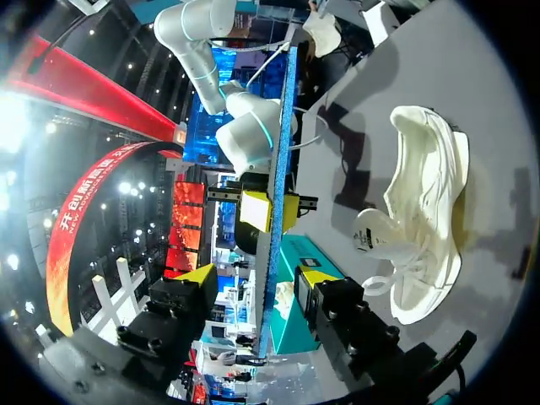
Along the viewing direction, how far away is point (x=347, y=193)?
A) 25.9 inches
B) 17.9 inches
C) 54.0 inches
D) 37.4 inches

B

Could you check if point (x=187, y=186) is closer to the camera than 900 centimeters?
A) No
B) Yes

B

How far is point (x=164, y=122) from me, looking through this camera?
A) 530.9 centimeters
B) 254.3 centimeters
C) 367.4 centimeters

A

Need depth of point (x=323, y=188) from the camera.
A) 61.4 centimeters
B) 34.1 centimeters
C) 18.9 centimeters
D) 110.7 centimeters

A

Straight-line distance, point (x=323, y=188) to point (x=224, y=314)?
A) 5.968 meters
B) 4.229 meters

A

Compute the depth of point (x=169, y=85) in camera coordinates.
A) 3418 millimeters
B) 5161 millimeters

B

